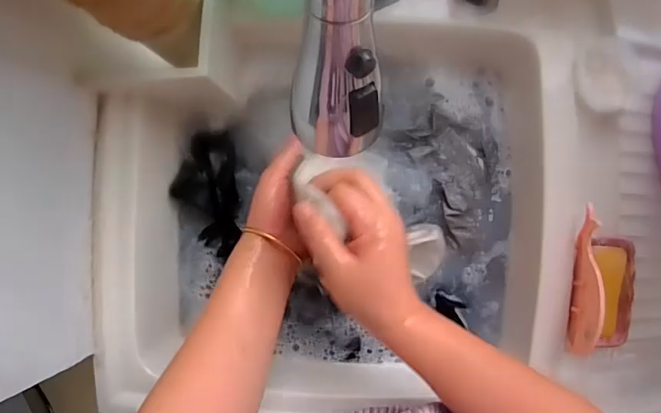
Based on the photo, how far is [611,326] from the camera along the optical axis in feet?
1.543

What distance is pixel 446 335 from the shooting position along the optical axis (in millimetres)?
369

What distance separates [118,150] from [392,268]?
0.339 meters

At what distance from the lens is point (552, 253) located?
19.19 inches

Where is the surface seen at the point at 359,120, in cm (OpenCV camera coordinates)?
(1.4, -4.1, 22.6)

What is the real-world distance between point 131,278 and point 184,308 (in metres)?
0.116

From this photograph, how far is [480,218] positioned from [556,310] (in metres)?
0.150

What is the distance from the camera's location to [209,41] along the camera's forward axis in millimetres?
437

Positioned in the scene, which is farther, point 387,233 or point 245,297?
point 245,297

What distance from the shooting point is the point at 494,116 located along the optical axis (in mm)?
572

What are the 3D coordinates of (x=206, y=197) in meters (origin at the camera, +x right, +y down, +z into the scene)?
(-0.152, -0.011, 0.568)

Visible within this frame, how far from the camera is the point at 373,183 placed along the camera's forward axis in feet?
1.318

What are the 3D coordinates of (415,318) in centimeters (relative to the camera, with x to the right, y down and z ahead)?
(7.0, 9.0, 37.3)

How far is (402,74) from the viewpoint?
0.569 m

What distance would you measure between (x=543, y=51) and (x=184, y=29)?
1.302ft

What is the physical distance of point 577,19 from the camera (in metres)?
0.480

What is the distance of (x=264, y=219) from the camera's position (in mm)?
461

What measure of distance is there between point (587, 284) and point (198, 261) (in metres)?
0.474

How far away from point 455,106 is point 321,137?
0.363 m
